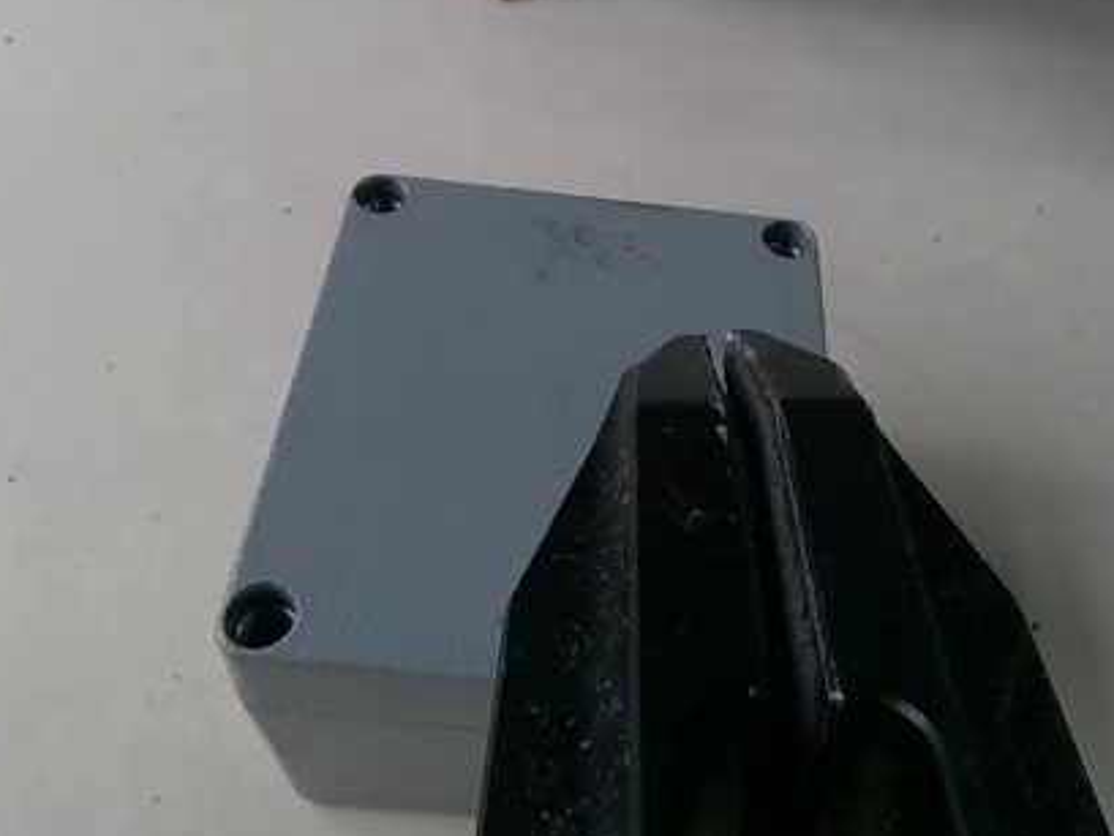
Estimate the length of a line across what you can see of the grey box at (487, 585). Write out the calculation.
True size ≈ 9.2 cm
Edges: (418, 806), (607, 203)
Size in the image = √((607 − 418)² + (806 − 203)²) = 632 px
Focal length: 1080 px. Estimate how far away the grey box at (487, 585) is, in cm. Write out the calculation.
Depth = focal length × true size ÷ size in the image = 1080 × 9.2 ÷ 632 = 15.7 cm
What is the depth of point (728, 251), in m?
0.16
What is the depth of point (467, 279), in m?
0.15
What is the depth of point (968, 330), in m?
0.23
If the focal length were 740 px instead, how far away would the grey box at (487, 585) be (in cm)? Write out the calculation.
Depth = focal length × true size ÷ size in the image = 740 × 9.2 ÷ 632 = 10.8 cm
